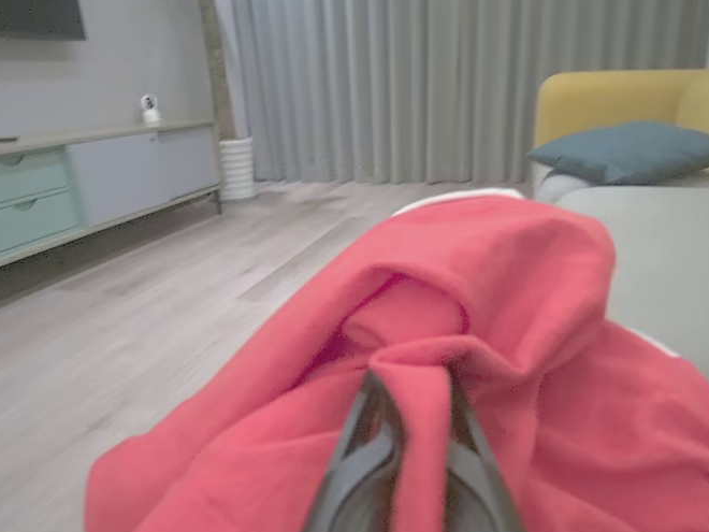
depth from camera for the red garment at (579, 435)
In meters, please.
Maybe 0.11 meters.
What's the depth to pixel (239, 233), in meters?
Approximately 2.63 meters.
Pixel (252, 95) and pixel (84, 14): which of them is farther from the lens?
Pixel (252, 95) is further.
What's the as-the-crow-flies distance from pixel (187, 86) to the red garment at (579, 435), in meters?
Somewhere around 3.54 meters.
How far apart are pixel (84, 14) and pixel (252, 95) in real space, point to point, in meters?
Around 1.47 meters.
